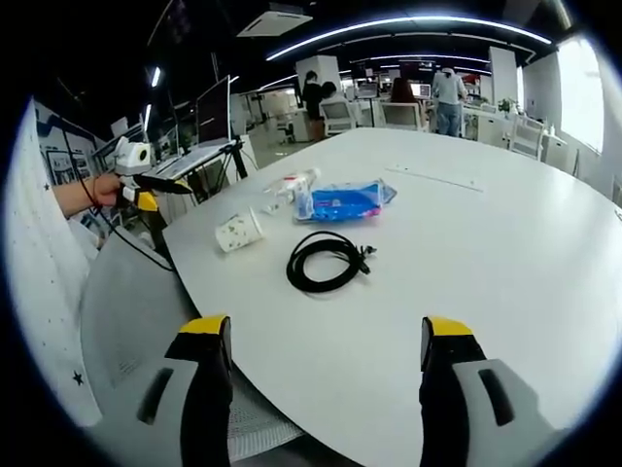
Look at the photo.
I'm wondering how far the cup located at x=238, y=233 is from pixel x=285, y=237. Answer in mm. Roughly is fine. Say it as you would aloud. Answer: Eighty-seven millimetres.
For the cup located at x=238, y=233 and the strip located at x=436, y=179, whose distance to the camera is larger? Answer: The strip.
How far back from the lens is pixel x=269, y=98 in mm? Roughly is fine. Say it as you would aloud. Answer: Four thousand five hundred fifty-three millimetres.
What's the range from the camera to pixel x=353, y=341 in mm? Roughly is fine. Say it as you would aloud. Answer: Two hundred three millimetres.
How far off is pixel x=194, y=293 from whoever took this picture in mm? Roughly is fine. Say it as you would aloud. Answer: Two hundred ninety-five millimetres.
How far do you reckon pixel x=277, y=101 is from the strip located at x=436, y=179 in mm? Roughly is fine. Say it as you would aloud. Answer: Five thousand four hundred sixty-one millimetres.
